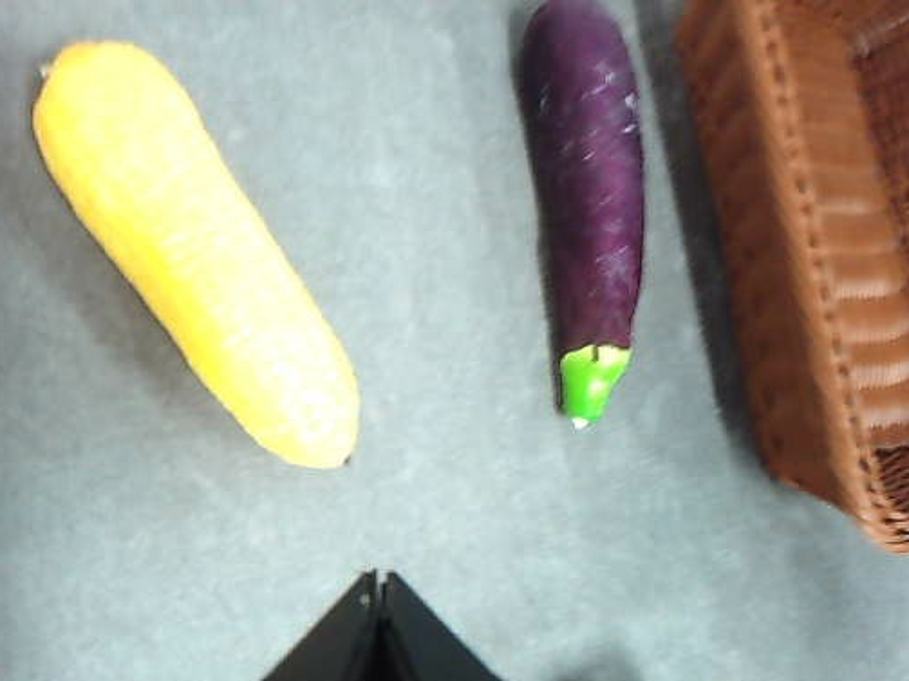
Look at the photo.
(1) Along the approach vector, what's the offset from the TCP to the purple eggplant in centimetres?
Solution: 21.4 cm.
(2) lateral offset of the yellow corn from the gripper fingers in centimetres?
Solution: Left by 5.1 cm.
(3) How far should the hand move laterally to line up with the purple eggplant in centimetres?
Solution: Right by 7.8 cm.
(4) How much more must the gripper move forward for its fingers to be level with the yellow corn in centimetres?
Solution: 11.6 cm.
